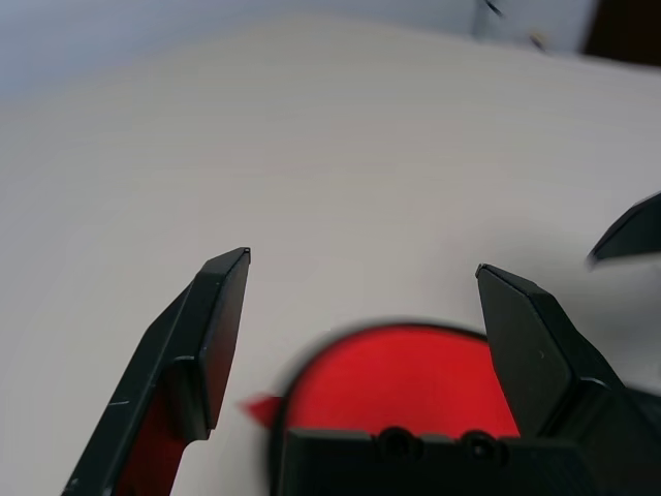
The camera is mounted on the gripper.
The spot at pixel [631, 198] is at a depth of 15 inches.
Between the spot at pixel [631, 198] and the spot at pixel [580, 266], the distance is 4 inches.
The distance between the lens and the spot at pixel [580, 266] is 13 inches.
